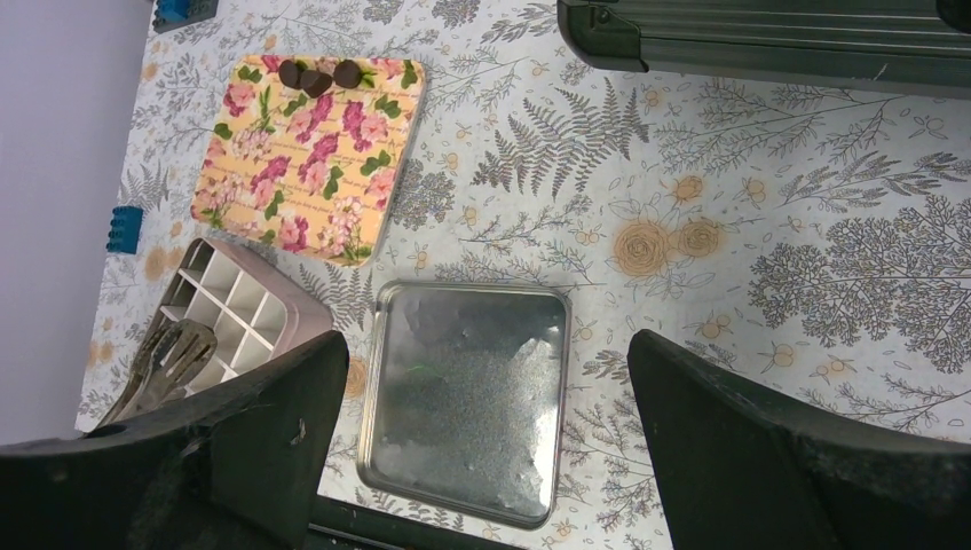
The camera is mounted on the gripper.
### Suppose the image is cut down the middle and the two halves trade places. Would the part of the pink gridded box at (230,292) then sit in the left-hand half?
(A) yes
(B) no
(B)

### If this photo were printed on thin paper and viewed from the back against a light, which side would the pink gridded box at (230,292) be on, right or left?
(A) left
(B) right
(B)

